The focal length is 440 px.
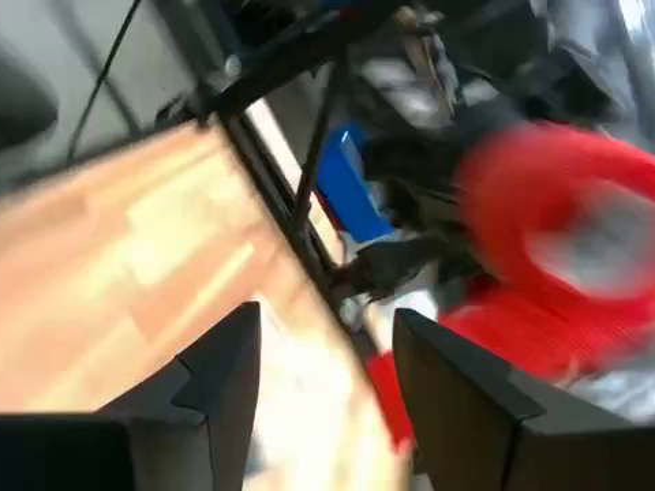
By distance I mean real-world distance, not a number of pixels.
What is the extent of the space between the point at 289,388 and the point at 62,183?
1.276 feet

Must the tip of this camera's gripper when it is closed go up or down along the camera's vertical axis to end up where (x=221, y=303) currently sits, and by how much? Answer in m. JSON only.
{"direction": "down", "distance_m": 0.054}

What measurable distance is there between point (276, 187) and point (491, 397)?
68.8 centimetres

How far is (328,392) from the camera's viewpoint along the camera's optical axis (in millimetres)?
688

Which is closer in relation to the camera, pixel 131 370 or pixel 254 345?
pixel 254 345

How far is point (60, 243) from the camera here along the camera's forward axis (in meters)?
0.383

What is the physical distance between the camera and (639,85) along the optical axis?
4151 mm

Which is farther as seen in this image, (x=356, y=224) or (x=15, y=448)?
(x=356, y=224)

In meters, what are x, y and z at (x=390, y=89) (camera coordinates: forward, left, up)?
(0.221, -0.031, 0.077)

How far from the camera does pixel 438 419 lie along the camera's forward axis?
82mm

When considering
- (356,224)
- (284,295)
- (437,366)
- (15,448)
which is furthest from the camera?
(356,224)

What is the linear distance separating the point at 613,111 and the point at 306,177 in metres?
0.483

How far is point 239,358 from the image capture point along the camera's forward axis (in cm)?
7.7

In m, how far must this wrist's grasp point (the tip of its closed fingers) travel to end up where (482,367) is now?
0.043

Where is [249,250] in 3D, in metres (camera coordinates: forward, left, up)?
(0.636, 0.116, -0.007)

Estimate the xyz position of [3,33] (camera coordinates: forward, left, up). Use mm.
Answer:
(1337, 1056, 693)

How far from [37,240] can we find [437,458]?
0.397m

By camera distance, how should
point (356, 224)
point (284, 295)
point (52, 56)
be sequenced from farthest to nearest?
point (356, 224) → point (52, 56) → point (284, 295)

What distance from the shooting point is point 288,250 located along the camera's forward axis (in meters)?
0.730

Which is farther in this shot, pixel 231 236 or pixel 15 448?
pixel 231 236

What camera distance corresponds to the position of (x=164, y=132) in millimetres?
561

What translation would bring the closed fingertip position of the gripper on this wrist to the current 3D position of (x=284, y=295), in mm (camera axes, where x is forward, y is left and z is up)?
(568, 68, -58)

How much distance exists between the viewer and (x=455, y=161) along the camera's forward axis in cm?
21.2

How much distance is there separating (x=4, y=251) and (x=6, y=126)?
369mm

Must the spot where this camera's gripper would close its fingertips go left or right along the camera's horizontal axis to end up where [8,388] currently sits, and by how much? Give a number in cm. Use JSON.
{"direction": "left", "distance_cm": 24.0}

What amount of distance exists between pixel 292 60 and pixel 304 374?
1.473 feet

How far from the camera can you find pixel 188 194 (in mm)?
563
